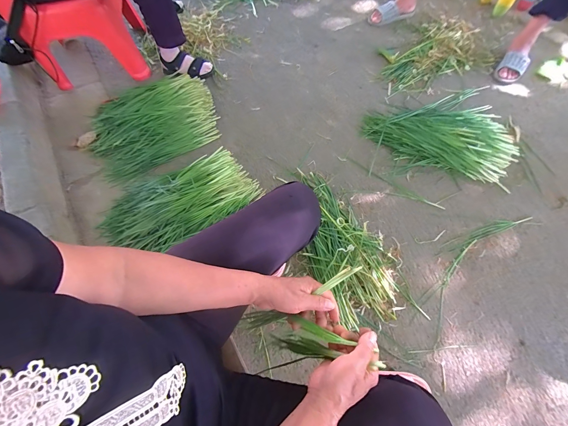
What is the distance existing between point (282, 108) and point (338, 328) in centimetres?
93.9

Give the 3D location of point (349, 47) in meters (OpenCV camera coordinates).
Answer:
(0.314, -0.796, 1.240)

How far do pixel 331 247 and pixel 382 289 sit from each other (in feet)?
0.633

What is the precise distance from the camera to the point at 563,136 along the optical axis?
3.405 feet

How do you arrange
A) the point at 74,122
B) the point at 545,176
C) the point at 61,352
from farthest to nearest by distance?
1. the point at 74,122
2. the point at 545,176
3. the point at 61,352

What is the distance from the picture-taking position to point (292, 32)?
1.254 m

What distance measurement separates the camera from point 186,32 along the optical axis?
119.1 cm

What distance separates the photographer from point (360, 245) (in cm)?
79.9

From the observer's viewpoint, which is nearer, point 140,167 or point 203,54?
point 140,167

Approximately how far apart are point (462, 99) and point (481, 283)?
78.1 cm

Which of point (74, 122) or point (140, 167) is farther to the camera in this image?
point (74, 122)

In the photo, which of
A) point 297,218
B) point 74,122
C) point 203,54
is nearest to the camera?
point 297,218

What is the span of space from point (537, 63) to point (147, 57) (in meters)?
1.824

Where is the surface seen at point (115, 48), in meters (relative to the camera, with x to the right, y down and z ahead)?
(-0.683, -0.667, 1.048)

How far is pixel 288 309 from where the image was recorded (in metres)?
0.381

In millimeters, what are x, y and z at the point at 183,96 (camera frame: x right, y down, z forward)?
(-375, -435, 964)

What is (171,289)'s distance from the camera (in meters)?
0.337

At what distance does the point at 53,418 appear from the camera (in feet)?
0.541

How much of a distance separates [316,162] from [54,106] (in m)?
1.153

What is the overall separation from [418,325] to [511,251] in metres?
0.410

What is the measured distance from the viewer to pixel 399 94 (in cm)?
111.9

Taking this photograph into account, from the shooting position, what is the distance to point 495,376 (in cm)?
70.4

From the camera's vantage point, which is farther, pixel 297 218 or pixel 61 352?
pixel 297 218
